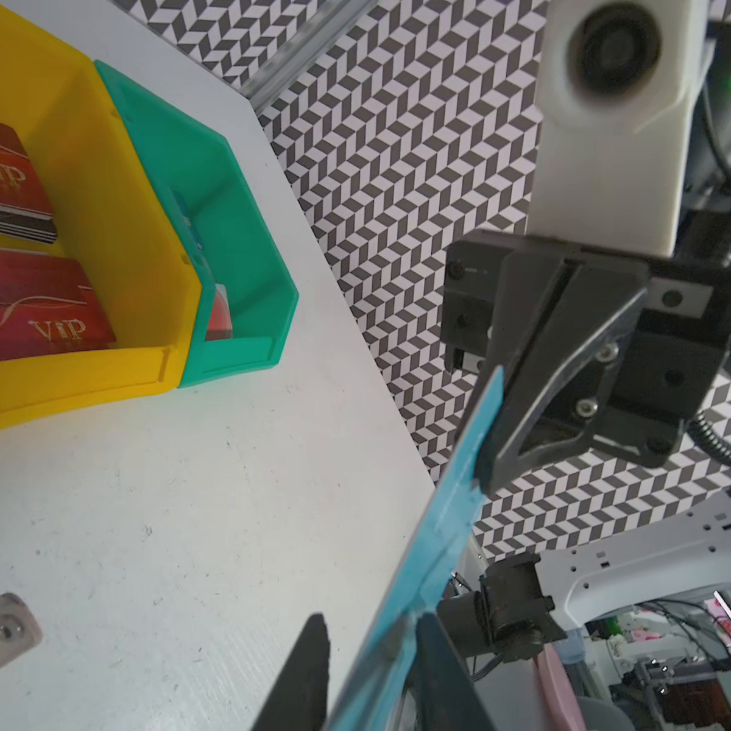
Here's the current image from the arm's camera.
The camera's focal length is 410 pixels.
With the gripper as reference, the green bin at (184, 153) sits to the left.
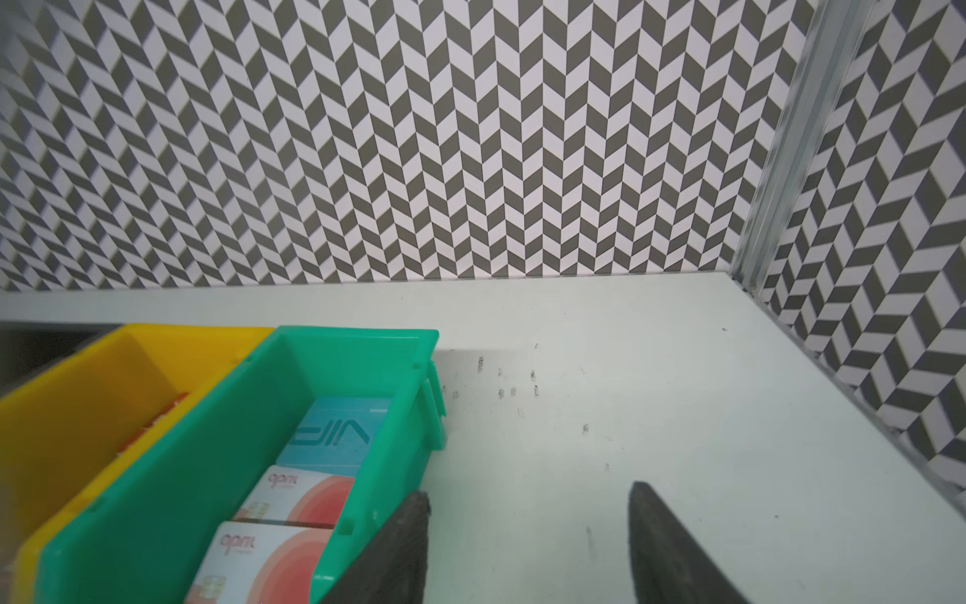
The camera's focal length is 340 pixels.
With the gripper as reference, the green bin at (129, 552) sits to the left.
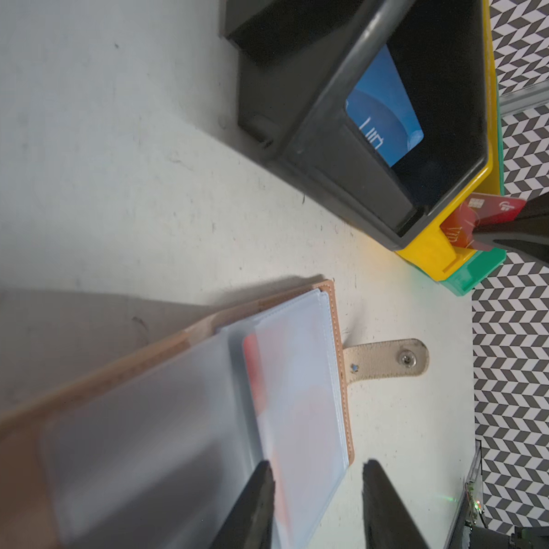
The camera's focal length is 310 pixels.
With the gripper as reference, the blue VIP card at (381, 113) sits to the right.
